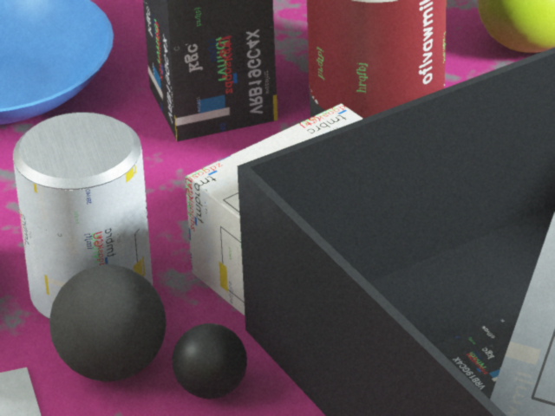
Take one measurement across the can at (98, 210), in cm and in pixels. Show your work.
Actual span ≈ 7.3 cm
Endpoints: (20, 220), (145, 205)
Span in the image = √((145 - 20)² + (220 - 205)²) = 126 px
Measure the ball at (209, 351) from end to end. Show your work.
Actual span ≈ 4.2 cm
Endpoints: (209, 323), (209, 398)
Span in the image = 398 - 323 = 75 px
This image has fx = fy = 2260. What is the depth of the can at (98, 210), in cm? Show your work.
Distance = focal length · actual span / span in the image = 2260 · 7.3 / 126 = 130.9 cm
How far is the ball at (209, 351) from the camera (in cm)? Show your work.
Distance = focal length · actual span / span in the image = 2260 · 4.2 / 75 = 126.6 cm
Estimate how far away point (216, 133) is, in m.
1.497
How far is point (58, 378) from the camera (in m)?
1.305
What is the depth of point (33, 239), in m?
1.311
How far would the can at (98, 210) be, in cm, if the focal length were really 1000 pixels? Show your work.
Distance = focal length · actual span / span in the image = 1000 · 7.3 / 126 = 57.9 cm
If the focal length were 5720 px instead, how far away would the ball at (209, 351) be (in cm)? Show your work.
Distance = focal length · actual span / span in the image = 5720 · 4.2 / 75 = 320.3 cm
